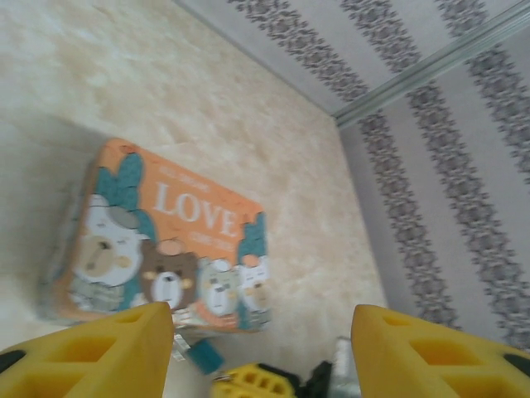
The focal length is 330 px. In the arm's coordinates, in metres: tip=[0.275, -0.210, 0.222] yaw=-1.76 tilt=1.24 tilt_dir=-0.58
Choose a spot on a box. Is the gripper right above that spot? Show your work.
Box: pixel (166, 240)
Spot straight below the gripper: (22, 376)
Error right in the image: about 0.042 m
Error up in the image: about 0.089 m
Image right, in the arm's axes = (cos(yaw), sin(yaw)) = (cos(-1.76), sin(-1.76)) = (-0.188, -0.982)
Image up, in the arm's axes = (-sin(yaw), cos(yaw)) = (0.982, -0.188)
Move = error right * image right + error up * image up = 0.042 * (-0.188, -0.982) + 0.089 * (0.982, -0.188) = (0.080, -0.058) m
New position = tip + move = (0.275, -0.210) + (0.080, -0.058) = (0.355, -0.268) m
Distance to move = sqrt(0.080^2 + (-0.058)^2) = 0.099 m
Lined up (within 0.02 m)? 0.099 >= 0.02, so no
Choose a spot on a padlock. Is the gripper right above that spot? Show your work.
Padlock: pixel (203, 356)
Spot straight below the gripper: (22, 376)
Error right in the image: about 0.102 m
Error up in the image: about 0.020 m
Image right, in the arm's axes = (cos(yaw), sin(yaw)) = (cos(-1.76), sin(-1.76)) = (-0.188, -0.982)
Image up, in the arm's axes = (-sin(yaw), cos(yaw)) = (0.982, -0.188)
Move = error right * image right + error up * image up = 0.102 * (-0.188, -0.982) + 0.020 * (0.982, -0.188) = (0.000, -0.104) m
New position = tip + move = (0.275, -0.210) + (0.000, -0.104) = (0.275, -0.314) m
Distance to move = sqrt(0.000^2 + (-0.104)^2) = 0.104 m
Lined up (within 0.02 m)? 0.104 >= 0.02, so no
